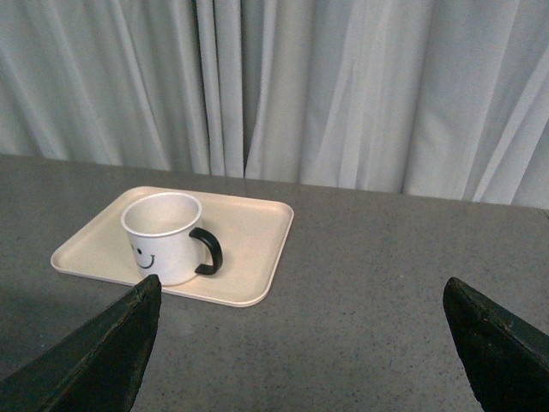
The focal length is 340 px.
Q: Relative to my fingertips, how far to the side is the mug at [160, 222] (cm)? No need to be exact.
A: 16 centimetres to the left
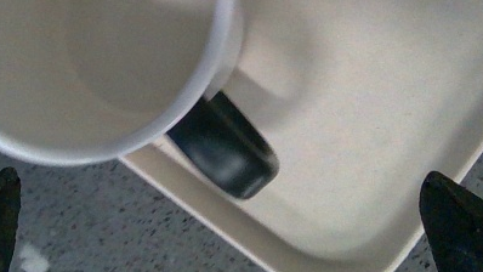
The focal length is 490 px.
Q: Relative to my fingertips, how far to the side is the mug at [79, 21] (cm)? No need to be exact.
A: 5 centimetres to the left
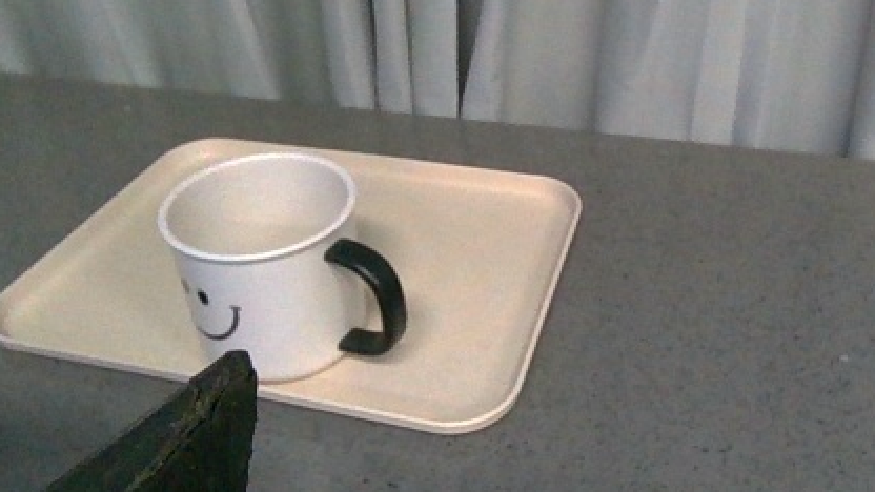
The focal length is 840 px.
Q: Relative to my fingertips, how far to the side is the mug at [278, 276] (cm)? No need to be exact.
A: 13 centimetres to the left
